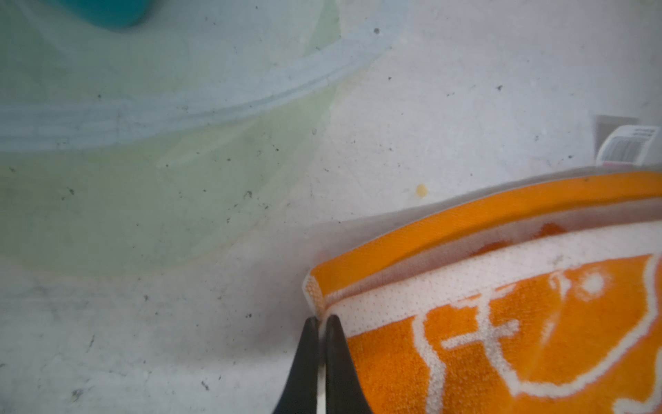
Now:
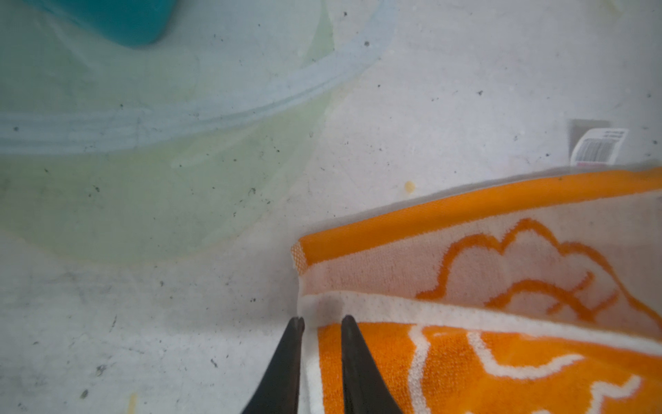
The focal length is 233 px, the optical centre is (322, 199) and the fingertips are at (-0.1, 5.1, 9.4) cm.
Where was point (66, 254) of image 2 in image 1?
[36, 265]
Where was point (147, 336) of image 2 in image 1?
[130, 357]
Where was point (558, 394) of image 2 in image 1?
[578, 411]
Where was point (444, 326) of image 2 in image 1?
[458, 343]
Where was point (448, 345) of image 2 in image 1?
[467, 368]
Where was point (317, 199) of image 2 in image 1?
[320, 204]
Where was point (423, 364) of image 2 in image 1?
[441, 391]
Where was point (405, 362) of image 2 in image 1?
[421, 389]
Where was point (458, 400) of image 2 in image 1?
out of view
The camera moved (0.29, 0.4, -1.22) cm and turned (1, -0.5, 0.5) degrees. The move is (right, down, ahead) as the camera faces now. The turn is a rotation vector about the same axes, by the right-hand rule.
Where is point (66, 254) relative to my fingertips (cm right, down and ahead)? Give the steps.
Same point in image 1: (36, 265)
Lens distortion: small
Corrected for the turn = (36, 265) rotated by (-1, 0.5, -0.5) degrees = (40, 271)
Shift in x = 40 - 66 = -26 px
Pixels from centre = 40 - 322 = -282 px
Depth = (focal length * move right - pixels from centre * move ahead) / shift = (233 * 0.29 - (-282) * (-1.22)) / (-26) = (67.57 - 344.04) / (-26) = -276.47 / (-26) = 10.6 cm
Right of the camera = (x - centre x) * depth / focal length = (66 - 322) * 10.6 / 233 = -11.6 cm
Down from the camera = (y - centre y) * depth / focal length = (254 - 199) * 10.6 / 233 = 2.5 cm
From the fingertips = (right, down, depth) - fingertips = (-11.6, 2.5, 10.6) - (-0.1, 5.1, 9.4) = (-11.5, -2.6, 1.2) cm
Between the fingers? no
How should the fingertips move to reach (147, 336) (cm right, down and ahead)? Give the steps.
Same point in image 1: (130, 357)
Lens distortion: small
Corrected for the turn = (130, 357) rotated by (-1, 0.5, -0.5) degrees = (132, 364)
Shift in y = 364 - 336 = 28 px
Pixels from centre = 364 - 199 = 165 px
Depth = (focal length * move down - pixels from centre * move ahead) / shift = (233 * 0.4 - 165 * (-1.22)) / 28 = (93.2 - (-201.3)) / 28 = 294.5 / 28 = 10.5 cm
Right of the camera ~ -7.9 cm
Down from the camera ~ 5.8 cm
From the fingertips = (right, down, depth) - fingertips = (-7.9, 5.8, 10.5) - (-0.1, 5.1, 9.4) = (-7.8, 0.7, 1.1) cm
Between the fingers? no
